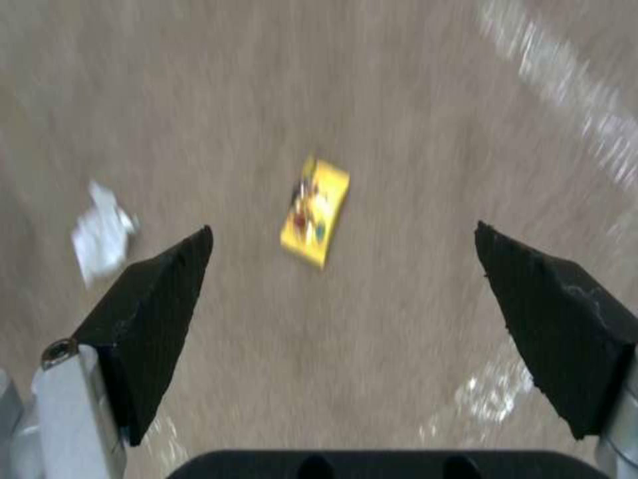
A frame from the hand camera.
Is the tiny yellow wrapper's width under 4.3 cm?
no

